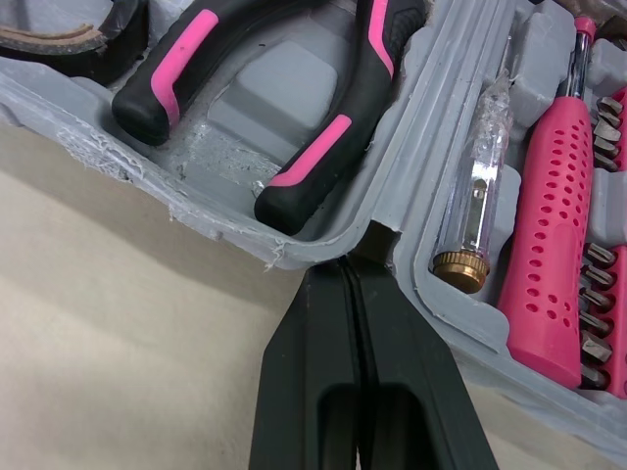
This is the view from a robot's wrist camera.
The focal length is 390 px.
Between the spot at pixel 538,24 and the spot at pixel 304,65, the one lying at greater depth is the spot at pixel 538,24.
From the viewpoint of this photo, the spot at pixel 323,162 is 8.7 centimeters away.
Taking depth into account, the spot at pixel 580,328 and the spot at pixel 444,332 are 5.3 centimeters apart.
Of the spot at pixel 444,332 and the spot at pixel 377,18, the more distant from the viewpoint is the spot at pixel 377,18.
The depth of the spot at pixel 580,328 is 10.6 centimeters.
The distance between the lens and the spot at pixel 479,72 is 11.8 centimeters.
